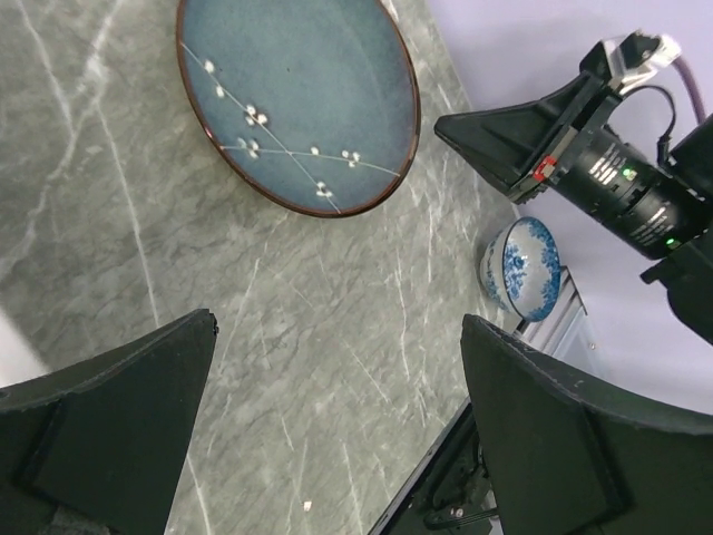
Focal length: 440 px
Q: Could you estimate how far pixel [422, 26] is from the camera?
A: 0.488 m.
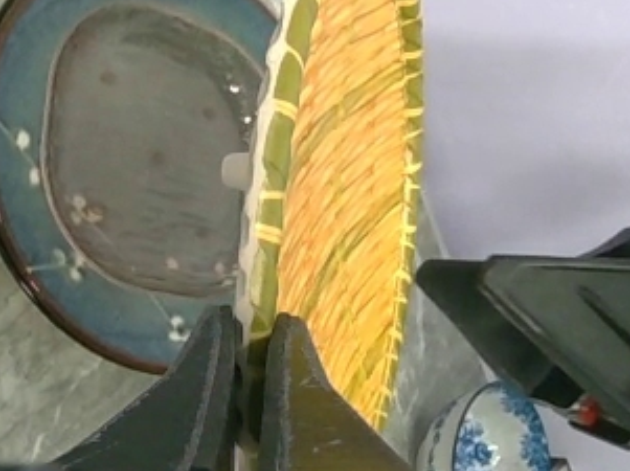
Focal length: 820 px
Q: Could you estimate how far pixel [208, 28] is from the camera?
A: 0.434 m.
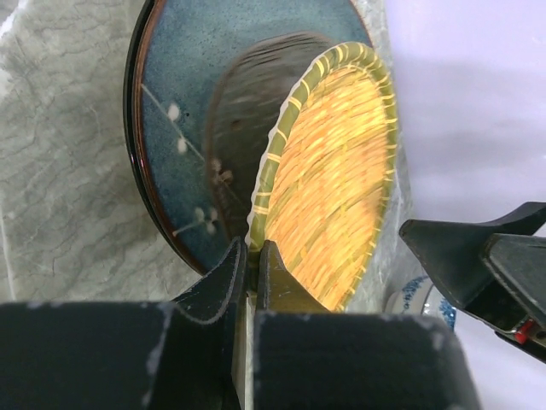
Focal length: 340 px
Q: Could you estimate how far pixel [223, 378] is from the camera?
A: 0.062 m.
